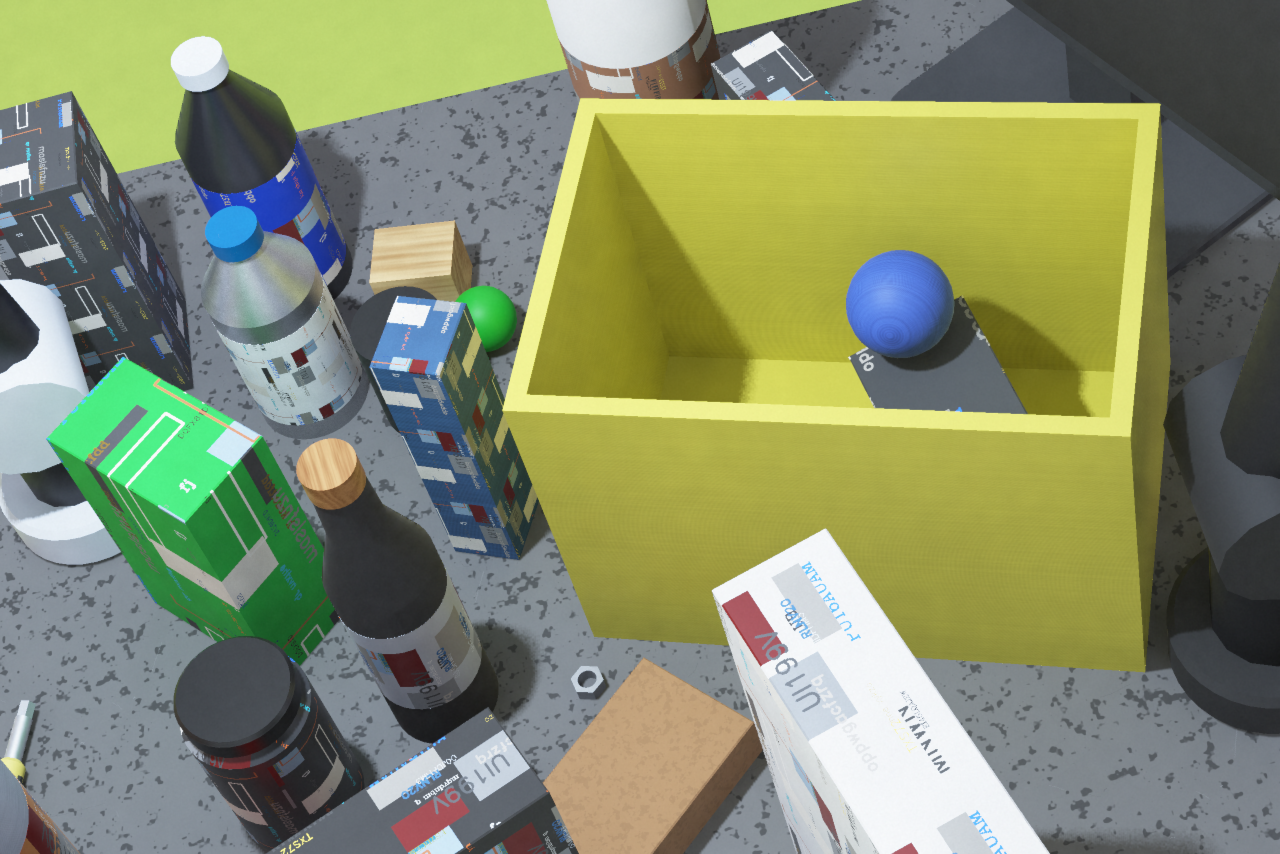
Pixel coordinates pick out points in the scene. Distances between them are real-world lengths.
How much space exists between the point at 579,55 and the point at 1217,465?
0.464 m

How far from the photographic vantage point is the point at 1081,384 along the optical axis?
4.784ft

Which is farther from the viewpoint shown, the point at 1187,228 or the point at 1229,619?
the point at 1187,228

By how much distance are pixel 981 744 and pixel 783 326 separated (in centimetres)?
27.7

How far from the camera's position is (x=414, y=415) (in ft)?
4.465

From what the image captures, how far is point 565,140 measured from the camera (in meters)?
1.642

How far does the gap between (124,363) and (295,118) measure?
60.54 inches

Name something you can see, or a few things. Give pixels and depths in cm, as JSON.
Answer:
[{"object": "block", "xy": [421, 259], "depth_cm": 154.9}, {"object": "jar", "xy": [264, 737], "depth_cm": 128.8}]

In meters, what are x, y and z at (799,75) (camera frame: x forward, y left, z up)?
(1.402, -0.087, 0.191)

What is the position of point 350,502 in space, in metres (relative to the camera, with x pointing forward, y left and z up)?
(1.243, 0.139, -0.036)

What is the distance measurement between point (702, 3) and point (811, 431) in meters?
0.347

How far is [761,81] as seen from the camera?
1.405 metres

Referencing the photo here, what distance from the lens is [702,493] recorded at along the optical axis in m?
1.282

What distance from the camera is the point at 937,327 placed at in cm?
133.8

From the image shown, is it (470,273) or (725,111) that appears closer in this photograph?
(725,111)

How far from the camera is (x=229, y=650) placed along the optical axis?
1316 mm

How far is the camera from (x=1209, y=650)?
1.312 meters

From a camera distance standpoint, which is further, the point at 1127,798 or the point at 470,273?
the point at 470,273
